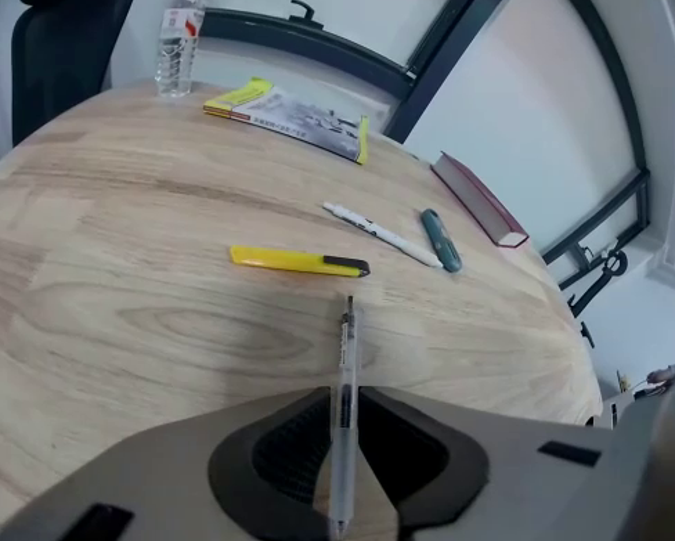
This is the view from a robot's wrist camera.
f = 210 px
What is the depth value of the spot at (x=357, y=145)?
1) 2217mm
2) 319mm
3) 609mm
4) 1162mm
2
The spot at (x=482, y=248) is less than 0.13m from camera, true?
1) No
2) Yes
1
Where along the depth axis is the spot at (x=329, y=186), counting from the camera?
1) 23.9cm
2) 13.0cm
1
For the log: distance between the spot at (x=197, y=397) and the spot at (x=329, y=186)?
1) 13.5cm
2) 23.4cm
2
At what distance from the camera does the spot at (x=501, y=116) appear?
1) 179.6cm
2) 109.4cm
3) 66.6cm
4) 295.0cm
3
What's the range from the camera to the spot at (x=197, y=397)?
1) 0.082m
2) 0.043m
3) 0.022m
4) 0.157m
1
